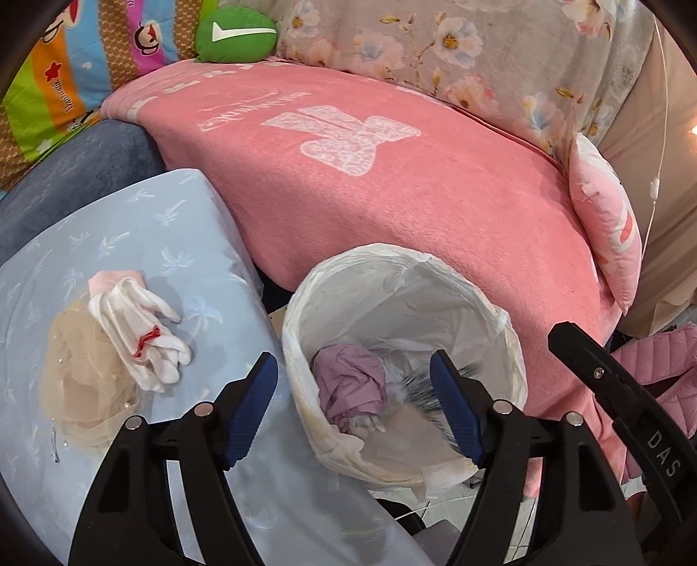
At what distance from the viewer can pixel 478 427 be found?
0.226 ft

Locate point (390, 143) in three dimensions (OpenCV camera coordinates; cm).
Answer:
(6.2, -24.0, 40.9)

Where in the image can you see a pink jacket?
(666, 361)

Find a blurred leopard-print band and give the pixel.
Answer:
(424, 385)

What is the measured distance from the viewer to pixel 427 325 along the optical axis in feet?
1.215

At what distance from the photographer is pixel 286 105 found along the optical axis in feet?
1.435

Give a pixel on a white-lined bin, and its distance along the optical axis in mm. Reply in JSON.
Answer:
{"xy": [392, 255], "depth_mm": 294}

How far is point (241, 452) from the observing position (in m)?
0.070

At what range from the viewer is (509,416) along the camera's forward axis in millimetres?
68

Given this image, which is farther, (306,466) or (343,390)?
(343,390)

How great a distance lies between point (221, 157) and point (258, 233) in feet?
0.470

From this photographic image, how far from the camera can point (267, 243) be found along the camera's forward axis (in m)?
0.422

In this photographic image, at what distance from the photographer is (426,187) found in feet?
1.158

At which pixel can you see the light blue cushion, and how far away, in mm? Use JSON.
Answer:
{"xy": [174, 227], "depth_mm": 273}

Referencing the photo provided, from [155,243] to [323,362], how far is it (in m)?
0.284

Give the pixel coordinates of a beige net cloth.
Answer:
(80, 387)

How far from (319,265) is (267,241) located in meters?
0.202

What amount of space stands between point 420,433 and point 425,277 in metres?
0.228

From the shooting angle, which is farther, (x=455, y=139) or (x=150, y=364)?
(x=455, y=139)

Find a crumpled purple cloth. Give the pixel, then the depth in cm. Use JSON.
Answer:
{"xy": [348, 385], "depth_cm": 36.8}

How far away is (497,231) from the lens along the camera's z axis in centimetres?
33.4

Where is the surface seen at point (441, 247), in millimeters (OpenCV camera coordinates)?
(100, -44, 295)

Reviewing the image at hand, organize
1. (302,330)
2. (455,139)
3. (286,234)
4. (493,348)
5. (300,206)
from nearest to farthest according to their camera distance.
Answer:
(302,330) < (493,348) < (300,206) < (286,234) < (455,139)
